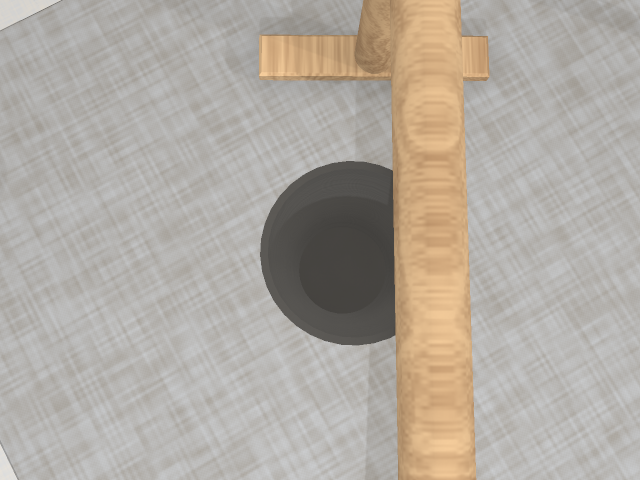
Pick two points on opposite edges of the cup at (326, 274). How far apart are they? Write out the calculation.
Real span ≈ 6.8 cm
Edges: (325, 165), (328, 341)
Apparent span = √((328 − 325)² + (341 − 165)²) = 176 px
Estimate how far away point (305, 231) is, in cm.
31.3
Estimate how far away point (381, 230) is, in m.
0.315
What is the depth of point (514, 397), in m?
0.434
